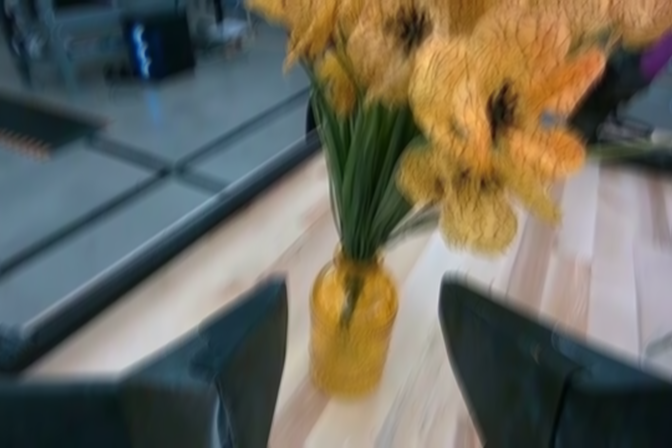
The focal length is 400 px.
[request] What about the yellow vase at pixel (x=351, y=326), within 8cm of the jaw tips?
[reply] no
